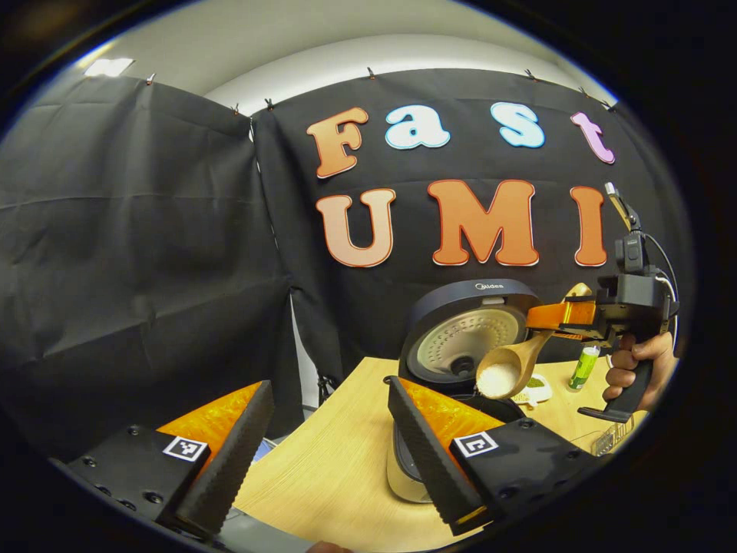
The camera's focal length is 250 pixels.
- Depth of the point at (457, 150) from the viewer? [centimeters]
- Its depth is about 71 cm.
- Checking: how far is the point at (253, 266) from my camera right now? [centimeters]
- The point at (253, 266) sits about 86 cm away.
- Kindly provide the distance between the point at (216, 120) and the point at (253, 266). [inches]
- Around 30 in, point to point.
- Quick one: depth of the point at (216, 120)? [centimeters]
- Around 68 cm.
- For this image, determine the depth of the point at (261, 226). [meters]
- Roughly 0.93 m.
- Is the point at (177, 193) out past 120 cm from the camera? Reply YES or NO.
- NO
